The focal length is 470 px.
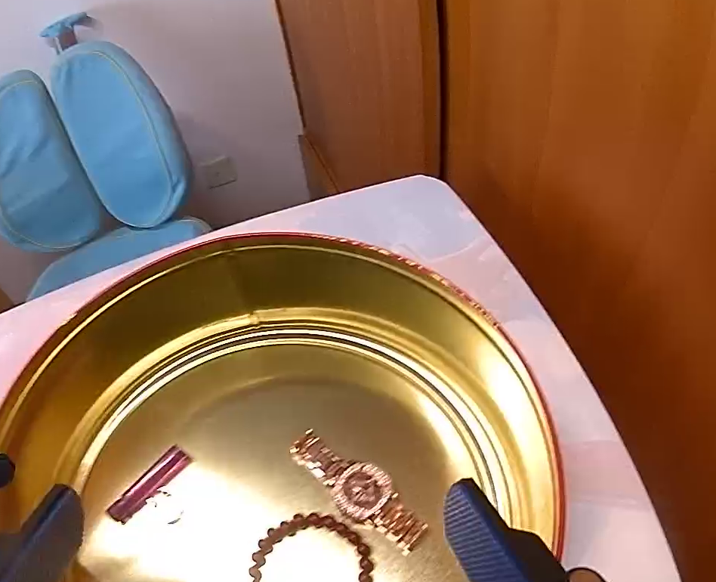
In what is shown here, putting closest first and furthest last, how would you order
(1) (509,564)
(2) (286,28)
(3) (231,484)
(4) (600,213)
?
1. (1) (509,564)
2. (3) (231,484)
3. (4) (600,213)
4. (2) (286,28)

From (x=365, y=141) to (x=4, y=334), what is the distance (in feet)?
1.892

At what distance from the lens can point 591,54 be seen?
0.790 ft

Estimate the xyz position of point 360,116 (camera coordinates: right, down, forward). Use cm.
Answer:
(1.3, -27.0, 68.6)

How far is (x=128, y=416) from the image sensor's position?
0.257m

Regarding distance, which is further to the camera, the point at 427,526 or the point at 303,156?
the point at 303,156

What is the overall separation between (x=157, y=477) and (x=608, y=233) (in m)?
0.331

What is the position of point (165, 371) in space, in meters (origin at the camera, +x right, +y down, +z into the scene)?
(-0.121, 0.049, 0.270)

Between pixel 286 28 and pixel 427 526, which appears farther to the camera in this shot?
pixel 286 28

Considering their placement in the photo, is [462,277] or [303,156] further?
[303,156]

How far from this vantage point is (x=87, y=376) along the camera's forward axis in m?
0.232

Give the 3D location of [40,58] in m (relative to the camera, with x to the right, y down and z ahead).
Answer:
(-0.693, -0.585, 0.799)

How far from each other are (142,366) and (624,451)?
0.983 ft

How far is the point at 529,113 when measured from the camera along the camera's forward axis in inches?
13.19

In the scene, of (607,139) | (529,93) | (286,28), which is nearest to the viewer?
(607,139)

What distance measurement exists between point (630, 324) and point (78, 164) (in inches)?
35.53

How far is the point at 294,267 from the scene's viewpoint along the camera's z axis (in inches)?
10.19

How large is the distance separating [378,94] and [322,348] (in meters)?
0.420

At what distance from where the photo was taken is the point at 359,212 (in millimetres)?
380

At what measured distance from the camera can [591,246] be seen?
313mm

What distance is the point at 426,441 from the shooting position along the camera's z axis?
0.239 meters

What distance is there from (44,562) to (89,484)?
19.4 centimetres

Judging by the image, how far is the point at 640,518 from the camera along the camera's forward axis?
20.3cm
